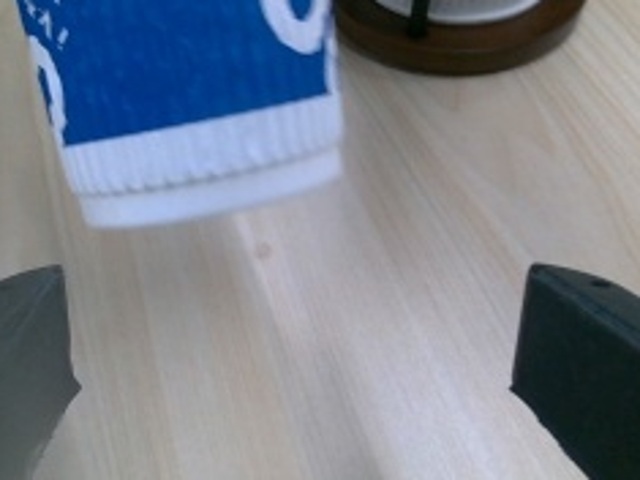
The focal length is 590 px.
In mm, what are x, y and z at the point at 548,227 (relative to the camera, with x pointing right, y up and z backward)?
(74, 4, -205)

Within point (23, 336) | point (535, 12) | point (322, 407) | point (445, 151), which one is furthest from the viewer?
point (535, 12)

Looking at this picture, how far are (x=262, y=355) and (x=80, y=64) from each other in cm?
10.6

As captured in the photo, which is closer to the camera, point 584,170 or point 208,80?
point 208,80

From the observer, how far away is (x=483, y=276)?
0.20 metres

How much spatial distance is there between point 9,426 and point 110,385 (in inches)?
4.29

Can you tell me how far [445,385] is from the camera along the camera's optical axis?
0.18m

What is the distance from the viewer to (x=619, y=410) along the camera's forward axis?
8.0cm

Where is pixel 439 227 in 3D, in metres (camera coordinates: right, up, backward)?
(0.039, 0.004, -0.205)

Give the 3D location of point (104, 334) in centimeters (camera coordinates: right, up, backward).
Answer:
(-6.9, -3.0, -18.2)

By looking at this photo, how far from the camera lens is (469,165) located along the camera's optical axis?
0.720ft

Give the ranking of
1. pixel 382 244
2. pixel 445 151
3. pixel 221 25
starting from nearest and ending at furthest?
pixel 221 25, pixel 382 244, pixel 445 151

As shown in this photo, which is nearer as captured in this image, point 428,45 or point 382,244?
point 382,244

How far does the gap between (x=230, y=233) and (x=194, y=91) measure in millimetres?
103

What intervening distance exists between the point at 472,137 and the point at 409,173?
2.8 centimetres

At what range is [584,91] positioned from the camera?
239 mm

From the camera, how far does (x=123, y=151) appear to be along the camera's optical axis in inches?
4.16

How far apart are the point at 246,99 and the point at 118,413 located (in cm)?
10.9

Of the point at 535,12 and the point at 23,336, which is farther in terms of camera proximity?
the point at 535,12

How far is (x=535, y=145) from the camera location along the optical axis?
0.735 ft

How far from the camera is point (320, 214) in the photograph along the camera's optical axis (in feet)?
0.68

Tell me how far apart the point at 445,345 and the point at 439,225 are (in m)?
0.04

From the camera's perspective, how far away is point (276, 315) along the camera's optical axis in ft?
0.61
